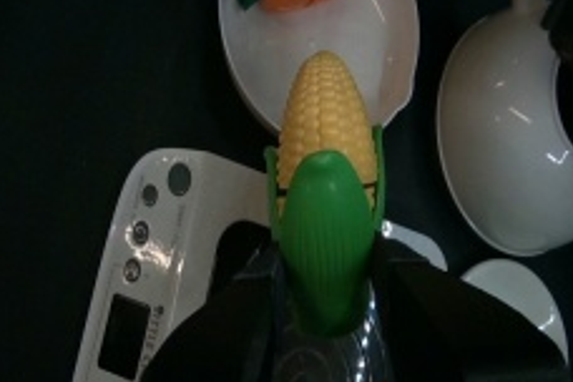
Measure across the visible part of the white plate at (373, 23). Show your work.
Physical size ≈ 11.7 cm
Opposite edges: (219, 12), (415, 3)
Apparent size = √((415 − 219)² + (12 − 3)²) = 196 px
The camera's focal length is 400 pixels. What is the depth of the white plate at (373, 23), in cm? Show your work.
Distance from the camera = focal length × physical size / apparent size = 400 × 11.7 / 196 = 23.9 cm
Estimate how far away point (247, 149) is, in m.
0.239
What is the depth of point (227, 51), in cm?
21.0
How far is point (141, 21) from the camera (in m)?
0.236
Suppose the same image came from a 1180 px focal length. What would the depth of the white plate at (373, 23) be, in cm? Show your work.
Distance from the camera = focal length × physical size / apparent size = 1180 × 11.7 / 196 = 70.4 cm
